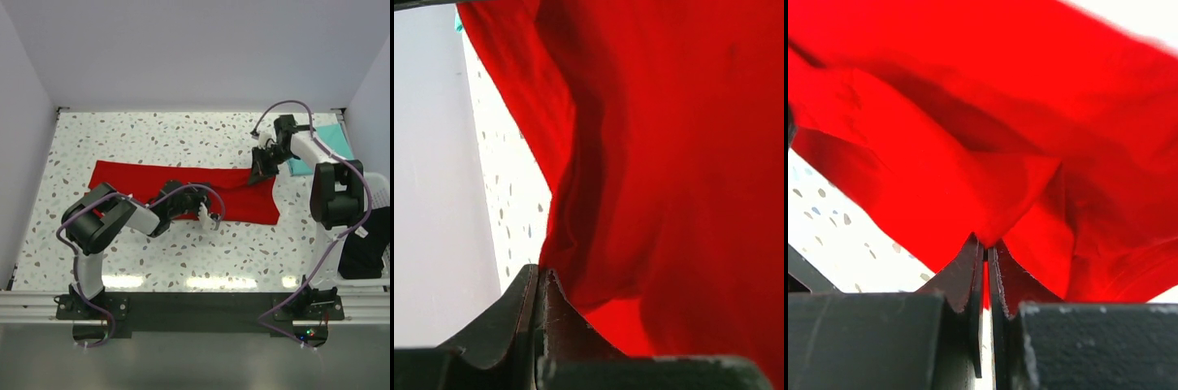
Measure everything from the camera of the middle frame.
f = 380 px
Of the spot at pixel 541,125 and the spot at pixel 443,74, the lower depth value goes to the spot at pixel 541,125.
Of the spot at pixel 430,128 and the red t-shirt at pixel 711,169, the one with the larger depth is the spot at pixel 430,128.
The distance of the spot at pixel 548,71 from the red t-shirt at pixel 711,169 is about 112 mm.
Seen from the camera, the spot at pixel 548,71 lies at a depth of 205 mm.
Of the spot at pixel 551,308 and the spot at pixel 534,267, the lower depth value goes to the spot at pixel 551,308.
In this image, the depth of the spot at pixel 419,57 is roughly 533 mm.
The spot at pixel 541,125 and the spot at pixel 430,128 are 356 mm apart.
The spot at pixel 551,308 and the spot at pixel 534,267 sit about 44 mm from each other.
